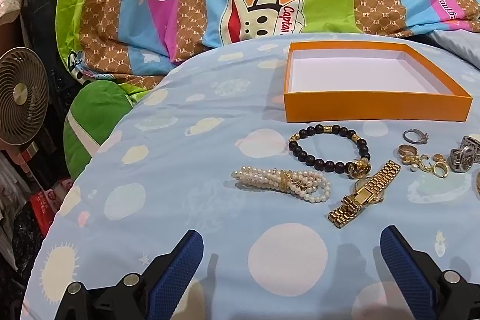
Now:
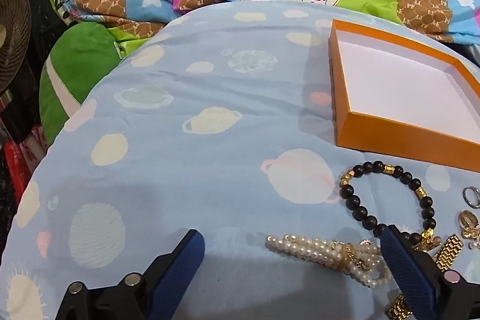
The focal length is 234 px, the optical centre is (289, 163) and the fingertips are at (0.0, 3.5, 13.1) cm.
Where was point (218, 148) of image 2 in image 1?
[208, 139]
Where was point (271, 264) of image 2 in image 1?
[237, 195]
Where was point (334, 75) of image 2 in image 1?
[285, 79]
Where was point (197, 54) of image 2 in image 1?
[192, 90]
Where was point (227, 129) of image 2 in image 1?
[214, 128]
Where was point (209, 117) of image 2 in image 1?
[202, 124]
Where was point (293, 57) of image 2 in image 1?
[262, 78]
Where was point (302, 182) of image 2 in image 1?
[262, 147]
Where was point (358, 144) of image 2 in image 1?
[302, 117]
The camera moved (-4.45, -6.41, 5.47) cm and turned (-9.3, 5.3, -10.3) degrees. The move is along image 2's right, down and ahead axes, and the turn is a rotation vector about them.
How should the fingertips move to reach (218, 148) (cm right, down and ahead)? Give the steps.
Match in image 1: (208, 139)
Lens distortion: small
Corrected for the turn = (208, 139) rotated by (9.3, -5.3, 10.3) degrees = (189, 81)
Disparity in y = 81 − 148 = -67 px
Pixels from centre = 81 − 163 = -82 px
Depth = (focal length × move down − pixels from centre × move ahead) ÷ disparity = (234 × (-6.41) − (-82) × 5.47) ÷ (-67) = (-1499.94 − (-448.54)) ÷ (-67) = -1051.4 ÷ (-67) = 15.7 cm
Right of the camera ≈ -4.9 cm
Down from the camera ≈ -1.1 cm
Offset = (right, down, depth) − fingertips = (-4.9, -1.1, 15.7) − (0.0, 3.5, 13.1) = (-4.9, -4.6, 2.6) cm
Between the fingers? no
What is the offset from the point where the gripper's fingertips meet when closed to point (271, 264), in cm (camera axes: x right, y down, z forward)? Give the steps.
Match in image 1: (237, 195)
Lens distortion: small
Corrected for the turn = (237, 195) rotated by (9.3, -5.3, 10.3) degrees = (213, 145)
Disparity in y = 145 − 264 = -119 px
Pixels from centre = 145 − 163 = -18 px
Depth = (focal length × move down − pixels from centre × move ahead) ÷ disparity = (234 × (-6.41) − (-18) × 5.47) ÷ (-119) = (-1499.94 − (-98.46)) ÷ (-119) = -1401.48 ÷ (-119) = 11.8 cm
Right of the camera ≈ -1.0 cm
Down from the camera ≈ 5.5 cm
Offset = (right, down, depth) − fingertips = (-1.0, 5.5, 11.8) − (0.0, 3.5, 13.1) = (-1.0, 2.0, -1.3) cm
Between the fingers? maybe
